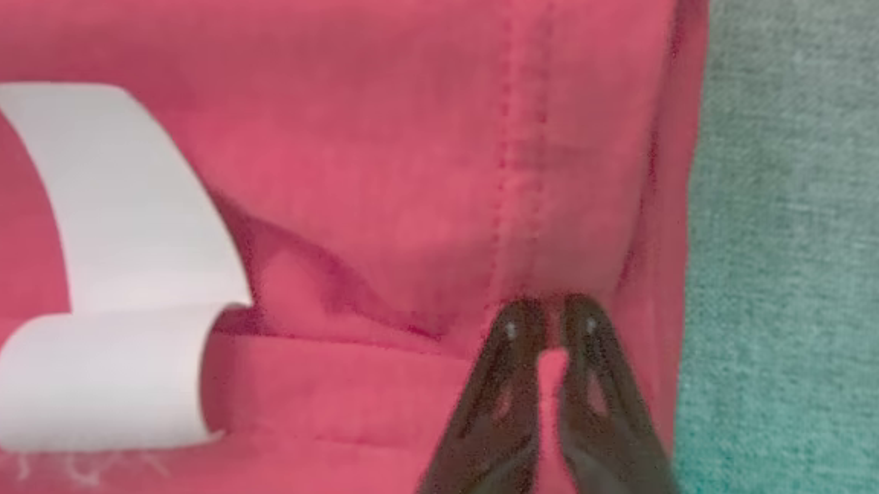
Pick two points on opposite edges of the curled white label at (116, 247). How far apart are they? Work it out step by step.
Actual size ~ 4.8 cm
Endpoints: (116, 87), (118, 450)
Size in pixels = sqrt((118 - 116)**2 + (450 - 87)**2) = 363 px
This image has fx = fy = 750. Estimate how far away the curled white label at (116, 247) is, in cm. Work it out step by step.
Distance = focal length * actual size / size in pixels = 750 * 4.8 / 363 = 9.9 cm
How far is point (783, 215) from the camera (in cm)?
10.9
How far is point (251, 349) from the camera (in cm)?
9.6
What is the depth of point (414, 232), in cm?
9.3
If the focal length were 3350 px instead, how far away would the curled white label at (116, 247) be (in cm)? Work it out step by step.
Distance = focal length * actual size / size in pixels = 3350 * 4.8 / 363 = 44.3 cm
